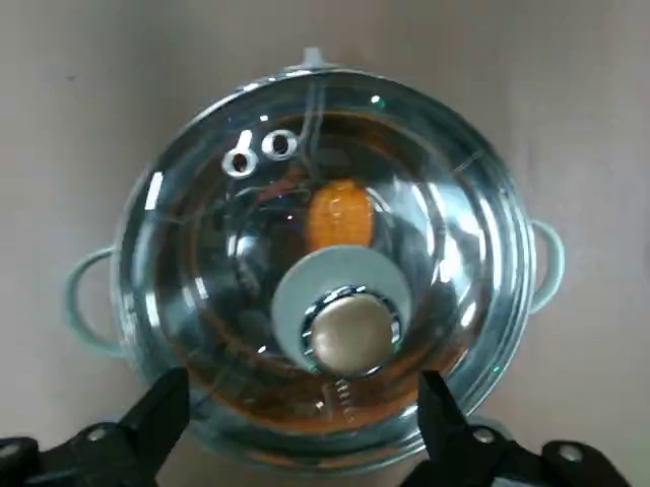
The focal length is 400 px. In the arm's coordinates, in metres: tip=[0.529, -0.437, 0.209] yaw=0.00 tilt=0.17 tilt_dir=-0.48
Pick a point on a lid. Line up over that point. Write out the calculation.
Lid: at (402, 240)
Where the gripper would land: (301, 349)
Offset right in the image ≈ 0.082 m
Offset up in the image ≈ 0.028 m
Image right, in the arm's axes = (cos(yaw), sin(yaw)) = (cos(0.00), sin(0.00)) = (1.000, 0.000)
Image up, in the arm's axes = (-sin(yaw), cos(yaw)) = (0.000, 1.000)
Move = offset right · image right + offset up · image up = 0.082 · (1.000, 0.000) + 0.028 · (0.000, 1.000) = (0.082, 0.028) m
Target = tip + move = (0.529, -0.437) + (0.082, 0.028) = (0.611, -0.409) m
Distance to move = √(0.082² + 0.028²) = 0.087 m
Lined up before moving (within 0.02 m)? 0.087 ≥ 0.02, so no
